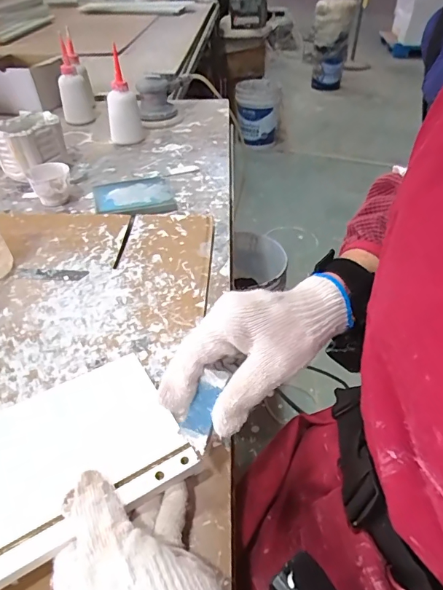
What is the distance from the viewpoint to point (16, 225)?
580 millimetres

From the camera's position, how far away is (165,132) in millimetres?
871

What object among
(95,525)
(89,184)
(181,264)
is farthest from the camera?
(89,184)

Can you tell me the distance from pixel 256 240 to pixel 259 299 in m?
1.068

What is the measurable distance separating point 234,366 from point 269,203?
1.882 metres

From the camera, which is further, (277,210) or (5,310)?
(277,210)

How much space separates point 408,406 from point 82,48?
5.116ft

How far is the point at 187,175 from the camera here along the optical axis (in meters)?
0.720

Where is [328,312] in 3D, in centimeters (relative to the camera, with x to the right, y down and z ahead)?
(7.8, 1.2, 29.9)

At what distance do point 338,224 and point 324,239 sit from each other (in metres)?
0.139

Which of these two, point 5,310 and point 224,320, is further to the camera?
point 5,310

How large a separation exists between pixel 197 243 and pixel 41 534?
14.63 inches

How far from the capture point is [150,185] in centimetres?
66.4

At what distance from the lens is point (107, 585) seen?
8.21 inches

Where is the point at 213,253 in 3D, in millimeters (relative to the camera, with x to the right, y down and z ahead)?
(-11, -55, 544)

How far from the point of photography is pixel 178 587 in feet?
0.678

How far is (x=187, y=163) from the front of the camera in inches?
29.80

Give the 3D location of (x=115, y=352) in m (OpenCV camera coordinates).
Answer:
(-0.106, 0.057, 0.414)

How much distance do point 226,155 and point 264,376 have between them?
0.597 meters

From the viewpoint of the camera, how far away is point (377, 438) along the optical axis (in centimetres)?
19.9

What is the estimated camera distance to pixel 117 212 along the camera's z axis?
606mm

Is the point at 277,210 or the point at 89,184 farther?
the point at 277,210

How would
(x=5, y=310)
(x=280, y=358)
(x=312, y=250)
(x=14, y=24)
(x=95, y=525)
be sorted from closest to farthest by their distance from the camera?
(x=95, y=525), (x=280, y=358), (x=5, y=310), (x=14, y=24), (x=312, y=250)
